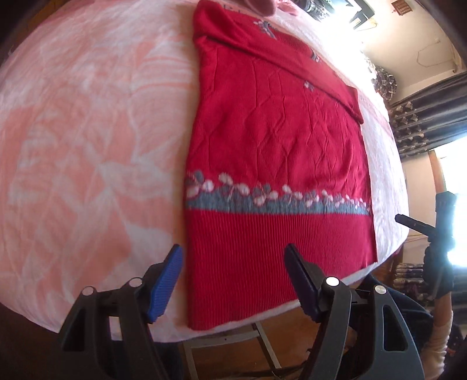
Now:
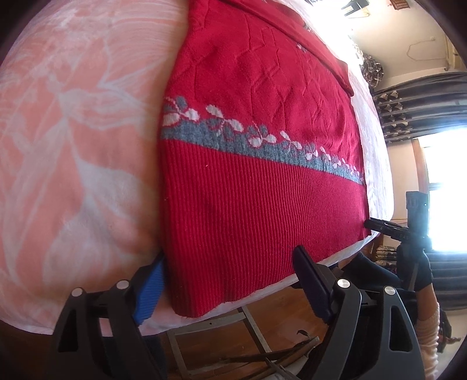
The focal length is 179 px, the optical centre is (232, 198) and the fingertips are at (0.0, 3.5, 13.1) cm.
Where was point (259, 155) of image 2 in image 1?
[262, 211]
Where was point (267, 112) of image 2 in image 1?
[271, 170]
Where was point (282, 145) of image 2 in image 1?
[283, 199]
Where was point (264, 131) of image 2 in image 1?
[267, 189]
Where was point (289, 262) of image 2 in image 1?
[287, 291]
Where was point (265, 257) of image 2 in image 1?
[266, 289]
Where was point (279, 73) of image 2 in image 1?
[284, 126]
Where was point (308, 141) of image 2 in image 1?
[309, 188]
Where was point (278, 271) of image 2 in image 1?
[277, 298]
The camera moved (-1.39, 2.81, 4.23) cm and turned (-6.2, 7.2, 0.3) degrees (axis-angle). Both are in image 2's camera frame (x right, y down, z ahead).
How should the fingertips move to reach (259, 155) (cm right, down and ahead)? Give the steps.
Match in image 1: (262, 211)
Lens distortion: small
With the camera's turn undone = (262, 211) rotated by (6.2, -7.2, -0.3) degrees = (239, 191)
Parallax in y = 191 - 155 = 36 px
Pixels from centre = 191 - 198 = -7 px
Depth = (focal length * move down - pixels from centre * move ahead) / parallax = (179 * 2.81 - (-7) * 4.23) / 36 = (502.99 - (-29.61)) / 36 = 532.6 / 36 = 14.8 cm
Right of the camera ~ 2.3 cm
Down from the camera ~ -3.7 cm
Offset = (right, down, depth) - fingertips = (2.3, -3.7, 14.8) - (0.0, 3.5, 13.1) = (2.3, -7.2, 1.7) cm
Would closing now pinch that exact spot? no
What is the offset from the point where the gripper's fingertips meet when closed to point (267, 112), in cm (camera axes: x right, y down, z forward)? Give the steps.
Match in image 1: (271, 170)
Lens distortion: too large to triangulate
Depth by eye ~ 15.0 cm
Right of the camera ~ 3.2 cm
Down from the camera ~ -8.0 cm
Offset = (right, down, depth) - fingertips = (3.2, -8.0, 15.0) - (0.0, 3.5, 13.1) = (3.2, -11.5, 1.9) cm
Would closing now pinch that exact spot? no
